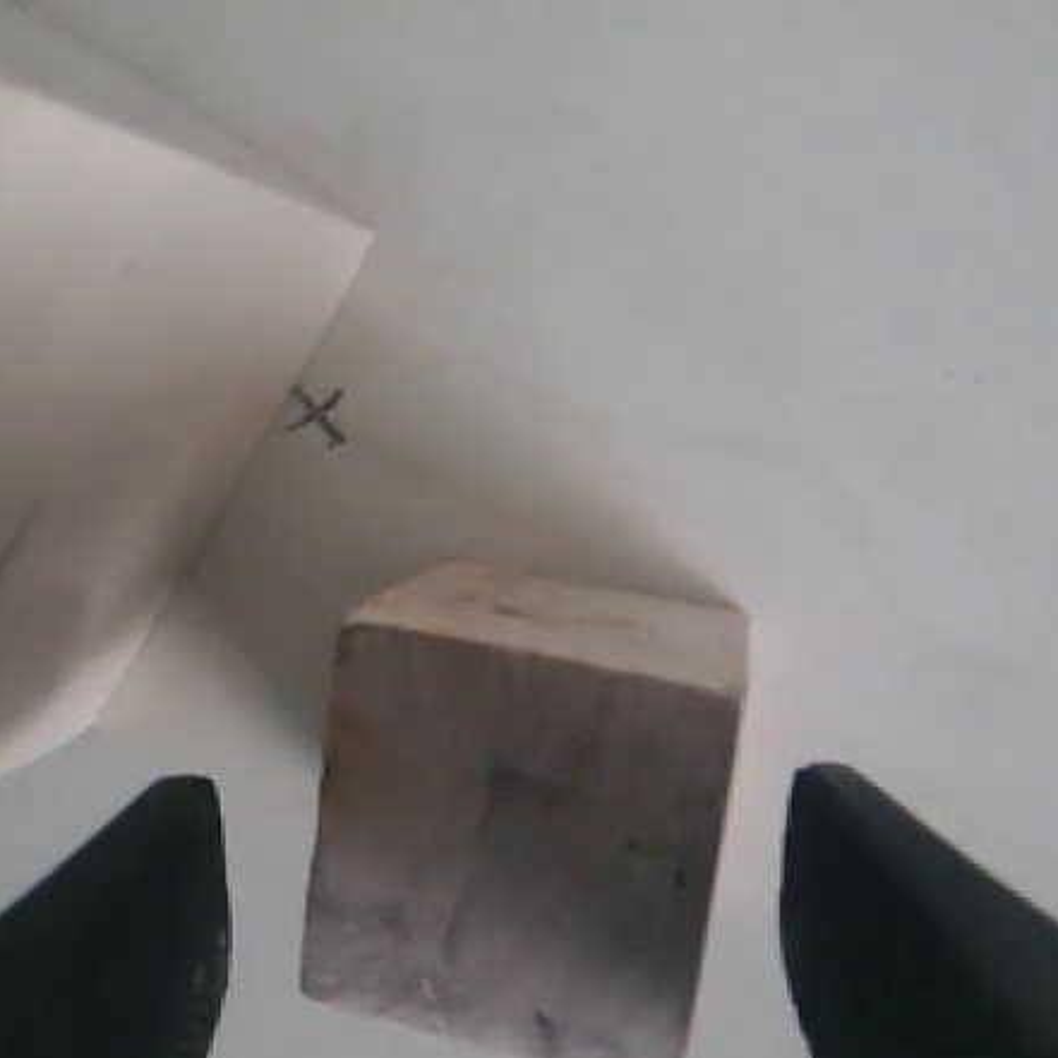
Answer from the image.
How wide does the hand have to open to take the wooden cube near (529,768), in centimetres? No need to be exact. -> 4 centimetres.
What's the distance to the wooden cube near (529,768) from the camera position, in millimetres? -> 111 millimetres.
